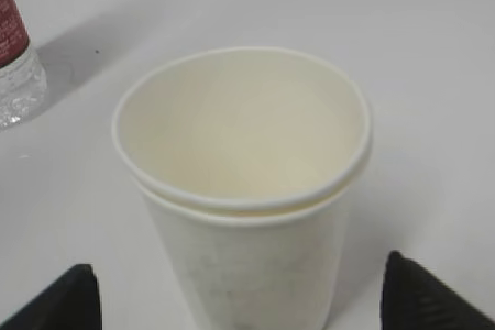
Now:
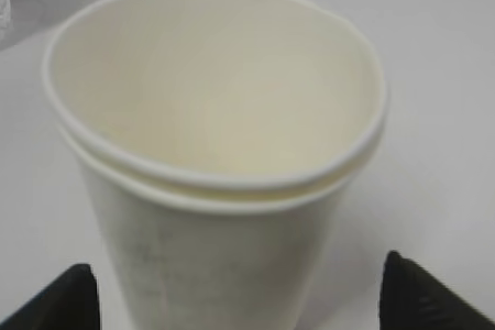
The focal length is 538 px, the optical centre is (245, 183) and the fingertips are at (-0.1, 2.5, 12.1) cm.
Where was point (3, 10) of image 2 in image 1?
[40, 77]
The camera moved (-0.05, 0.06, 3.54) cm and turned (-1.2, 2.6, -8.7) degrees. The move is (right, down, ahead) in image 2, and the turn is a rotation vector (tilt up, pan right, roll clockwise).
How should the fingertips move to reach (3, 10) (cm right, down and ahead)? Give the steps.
Same point in image 1: (40, 77)
Lens distortion: small
Corrected for the turn = (40, 77) rotated by (1.2, -2.6, 8.7) degrees = (30, 31)
Parallax in x = 30 - 3 = 27 px
Pixels from centre = 30 - 245 = -215 px
Depth = (focal length · move right - pixels from centre · move ahead) / parallax = (538 · (-0.05) - (-215) · 3.54) / 27 = (-26.9 - (-761.1)) / 27 = 734.2 / 27 = 27.2 cm
Right of the camera = (x - centre x) · depth / focal length = (3 - 245) · 27.2 / 538 = -12.2 cm
Down from the camera = (y - centre y) · depth / focal length = (10 - 183) · 27.2 / 538 = -8.7 cm
Offset = (right, down, depth) - fingertips = (-12.2, -8.7, 27.2) - (-0.1, 2.5, 12.1) = (-12.1, -11.2, 15.1) cm
Would the fingertips close on that exact spot? no
